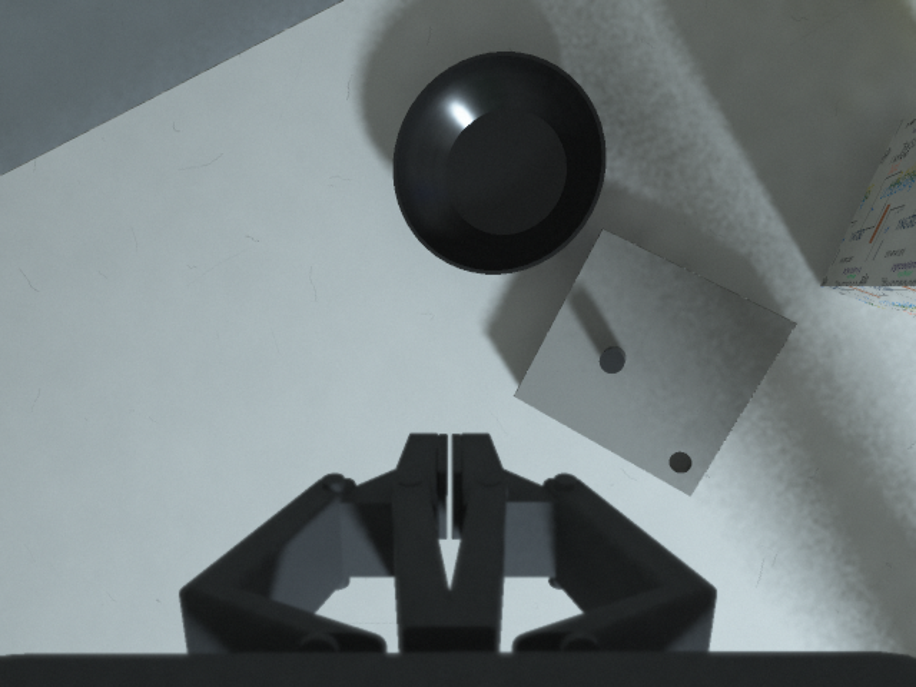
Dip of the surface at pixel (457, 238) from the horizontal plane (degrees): 46°
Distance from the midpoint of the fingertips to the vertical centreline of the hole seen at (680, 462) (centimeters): 7.6 cm
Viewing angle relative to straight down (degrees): 17°
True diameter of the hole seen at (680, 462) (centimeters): 1.1 cm
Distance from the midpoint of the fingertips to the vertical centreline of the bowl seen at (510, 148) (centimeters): 11.2 cm
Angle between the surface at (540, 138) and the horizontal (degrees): 0°
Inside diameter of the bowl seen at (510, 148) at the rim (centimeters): 11.0 cm
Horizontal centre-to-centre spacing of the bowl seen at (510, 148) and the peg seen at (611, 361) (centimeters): 11.8 cm
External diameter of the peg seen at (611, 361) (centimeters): 1.2 cm
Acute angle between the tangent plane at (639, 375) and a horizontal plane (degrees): 0°
